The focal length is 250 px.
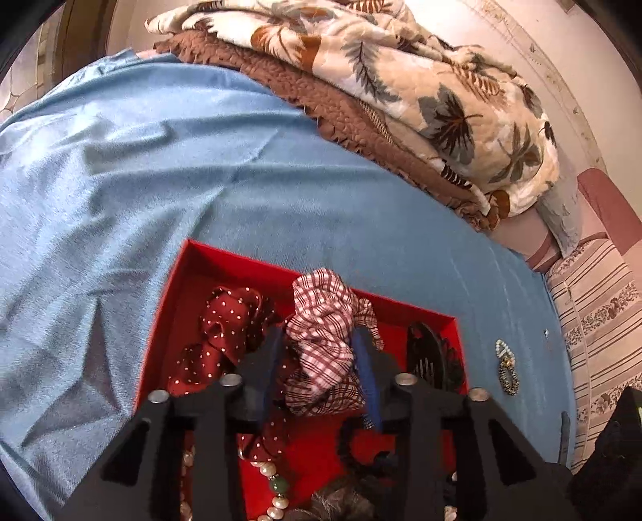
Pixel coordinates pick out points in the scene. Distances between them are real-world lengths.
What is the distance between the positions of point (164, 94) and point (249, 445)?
411mm

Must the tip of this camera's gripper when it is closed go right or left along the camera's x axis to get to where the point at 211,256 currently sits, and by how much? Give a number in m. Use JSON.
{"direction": "left", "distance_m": 0.064}

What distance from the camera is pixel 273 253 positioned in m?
0.196

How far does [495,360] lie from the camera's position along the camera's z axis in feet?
0.868

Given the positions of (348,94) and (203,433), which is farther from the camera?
(348,94)

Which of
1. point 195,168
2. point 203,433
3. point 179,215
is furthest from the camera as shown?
point 195,168

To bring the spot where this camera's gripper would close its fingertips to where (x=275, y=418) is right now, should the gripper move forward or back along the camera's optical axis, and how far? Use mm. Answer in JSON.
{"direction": "back", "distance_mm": 31}

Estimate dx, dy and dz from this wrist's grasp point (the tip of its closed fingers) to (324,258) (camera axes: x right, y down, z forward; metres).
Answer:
(0.004, -0.043, 0.088)

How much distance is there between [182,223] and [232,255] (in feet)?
0.217

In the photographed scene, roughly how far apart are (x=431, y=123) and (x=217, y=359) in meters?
0.404

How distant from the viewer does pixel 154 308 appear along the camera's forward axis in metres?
0.130

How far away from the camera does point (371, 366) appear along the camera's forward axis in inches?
3.34

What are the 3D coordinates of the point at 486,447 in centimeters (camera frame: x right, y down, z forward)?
(4.6, 4.9, 4.2)

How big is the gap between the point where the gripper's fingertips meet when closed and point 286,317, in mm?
36

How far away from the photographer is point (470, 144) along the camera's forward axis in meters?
0.320

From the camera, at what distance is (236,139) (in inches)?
10.01

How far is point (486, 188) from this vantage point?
417 mm

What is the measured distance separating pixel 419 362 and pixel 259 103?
0.380 metres

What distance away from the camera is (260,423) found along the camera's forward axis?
0.208 ft

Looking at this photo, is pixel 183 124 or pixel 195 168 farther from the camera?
pixel 183 124

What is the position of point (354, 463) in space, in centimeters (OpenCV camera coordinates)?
(2.3, 12.7, 12.2)

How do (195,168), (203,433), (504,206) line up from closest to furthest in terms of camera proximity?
(203,433), (195,168), (504,206)

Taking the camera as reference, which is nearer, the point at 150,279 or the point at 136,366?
the point at 136,366

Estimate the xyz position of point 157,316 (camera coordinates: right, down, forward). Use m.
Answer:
(-0.078, 0.023, 0.099)

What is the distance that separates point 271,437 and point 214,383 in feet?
0.158

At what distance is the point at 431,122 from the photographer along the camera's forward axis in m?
0.305
